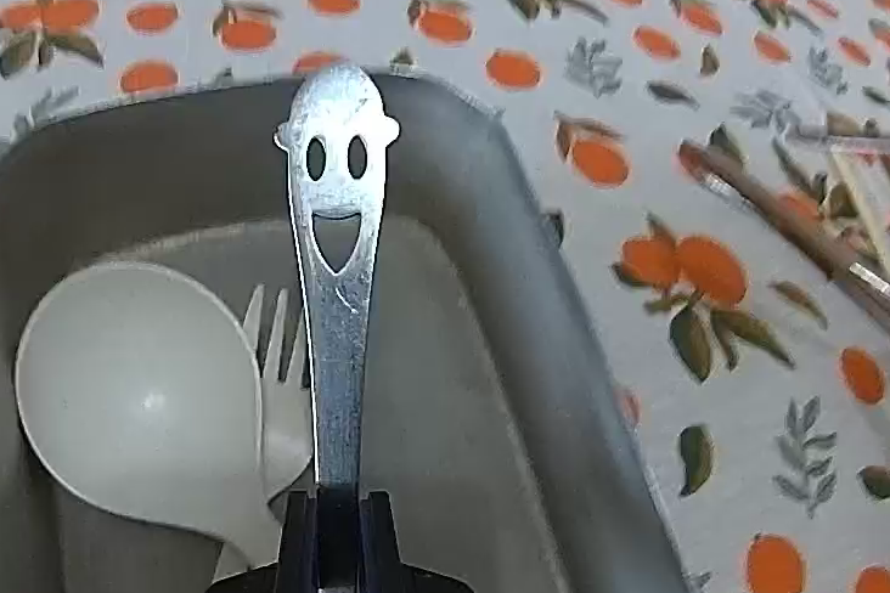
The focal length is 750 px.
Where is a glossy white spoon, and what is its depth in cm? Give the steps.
Position in the image: (134, 366)
Edges: (120, 261), (156, 521)
Size in pixels = √((156 − 120)² + (521 − 261)²) = 262 px
Physical size ≈ 6.0 cm
Depth = focal length × physical size / size in pixels = 750 × 6.0 / 262 = 17.2 cm
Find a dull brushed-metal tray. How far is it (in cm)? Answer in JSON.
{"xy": [506, 459], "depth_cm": 18.1}
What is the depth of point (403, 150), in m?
0.19
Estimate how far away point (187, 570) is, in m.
0.16
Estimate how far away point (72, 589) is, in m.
0.16
